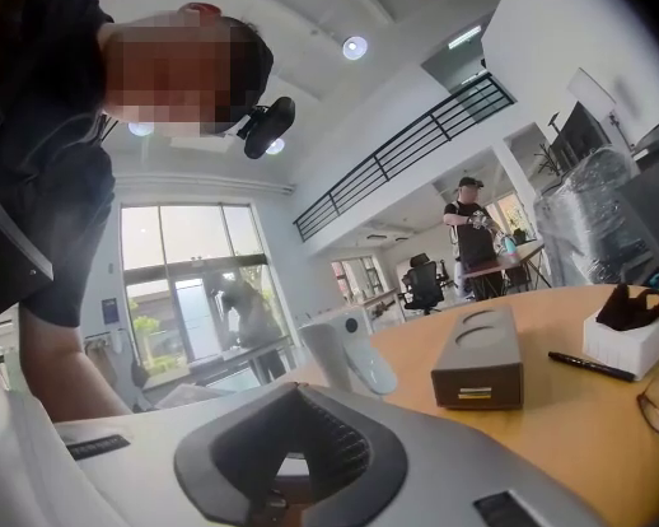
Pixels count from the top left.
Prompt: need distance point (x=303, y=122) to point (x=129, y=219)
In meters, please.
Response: 5.954

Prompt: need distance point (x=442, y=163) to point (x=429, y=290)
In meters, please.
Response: 2.910

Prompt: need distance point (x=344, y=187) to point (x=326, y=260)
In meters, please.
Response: 2.929

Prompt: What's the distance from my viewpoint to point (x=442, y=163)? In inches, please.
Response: 155.9

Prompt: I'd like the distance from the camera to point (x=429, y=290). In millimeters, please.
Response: 3275

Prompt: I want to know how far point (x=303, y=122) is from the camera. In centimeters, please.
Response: 564.8

